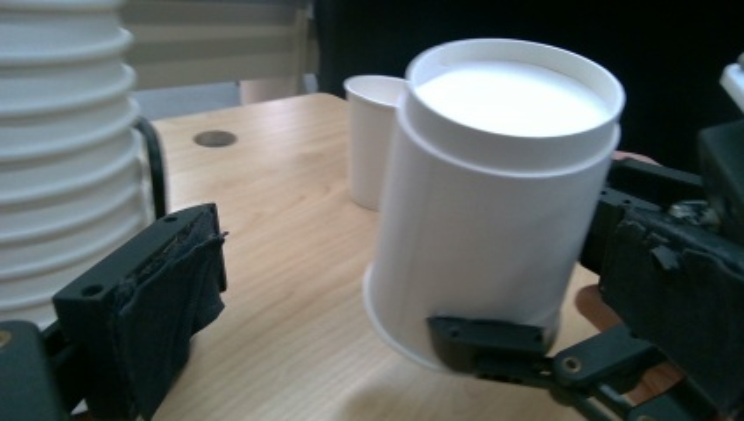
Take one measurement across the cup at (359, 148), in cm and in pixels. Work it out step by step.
Actual span ≈ 11.6 cm
Opposite edges: (350, 192), (376, 76)
Span in the image = √((376 − 350)² + (192 − 76)²) = 119 px
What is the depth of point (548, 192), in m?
0.112
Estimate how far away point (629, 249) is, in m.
0.082
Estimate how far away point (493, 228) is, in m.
0.120
